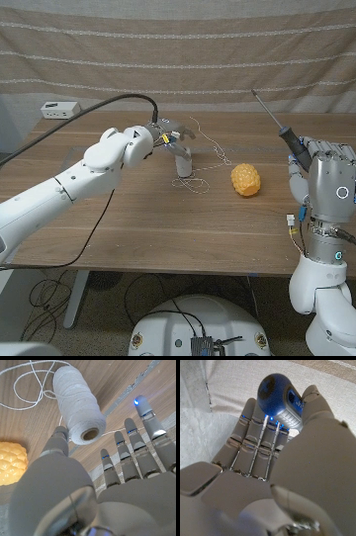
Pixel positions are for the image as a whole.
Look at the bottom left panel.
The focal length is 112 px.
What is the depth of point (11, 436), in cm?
23.7
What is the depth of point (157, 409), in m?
0.351
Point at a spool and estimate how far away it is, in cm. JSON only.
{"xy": [79, 406], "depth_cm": 13.2}
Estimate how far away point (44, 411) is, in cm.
21.3
